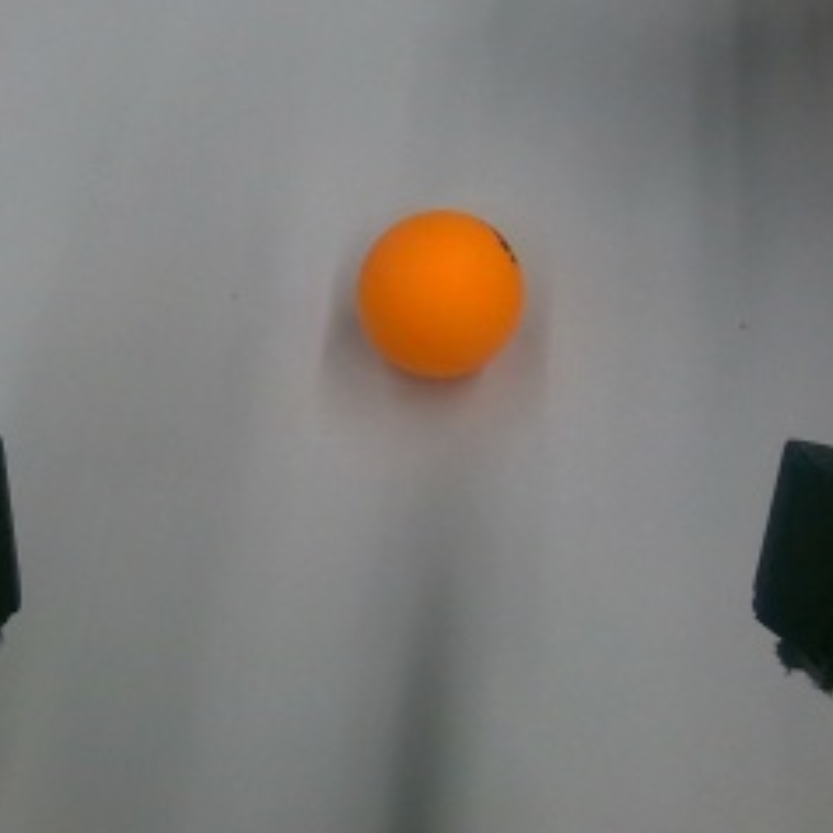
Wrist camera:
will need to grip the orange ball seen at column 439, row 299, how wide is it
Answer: Approximately 1.5 inches
